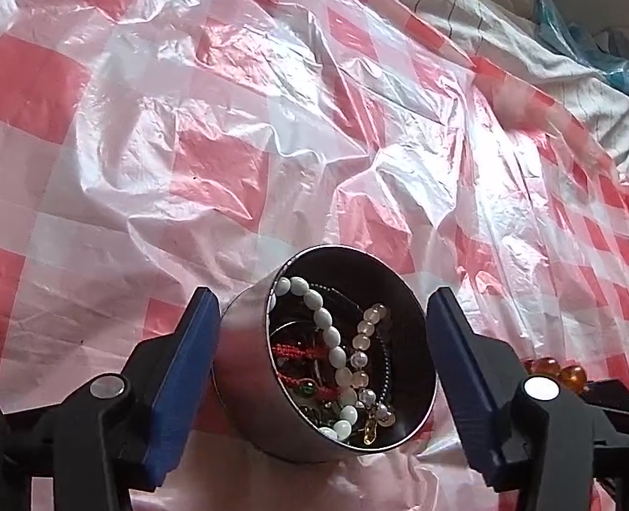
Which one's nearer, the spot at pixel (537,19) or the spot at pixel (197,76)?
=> spot at pixel (197,76)
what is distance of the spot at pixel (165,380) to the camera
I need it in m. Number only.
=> 0.089
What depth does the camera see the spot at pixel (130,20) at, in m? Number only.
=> 0.242
